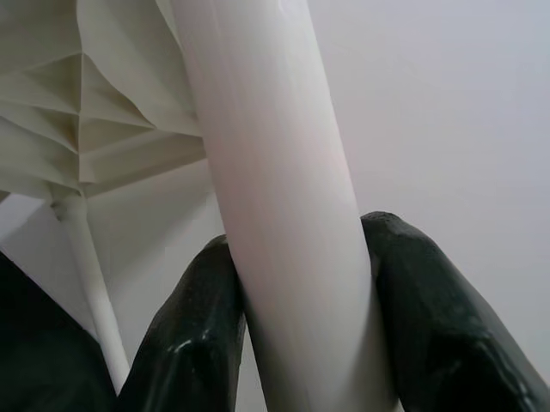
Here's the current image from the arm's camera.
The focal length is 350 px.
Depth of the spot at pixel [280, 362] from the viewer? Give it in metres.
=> The spot at pixel [280, 362] sits about 0.068 m away.
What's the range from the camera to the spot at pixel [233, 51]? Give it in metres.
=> Roughly 0.063 m.
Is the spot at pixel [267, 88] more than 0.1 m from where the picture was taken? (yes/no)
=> No.
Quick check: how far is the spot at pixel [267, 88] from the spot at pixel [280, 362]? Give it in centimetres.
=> ~5.3 cm
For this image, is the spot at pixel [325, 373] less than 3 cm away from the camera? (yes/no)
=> No.
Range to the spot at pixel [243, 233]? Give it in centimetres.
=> About 6.8 cm from the camera.
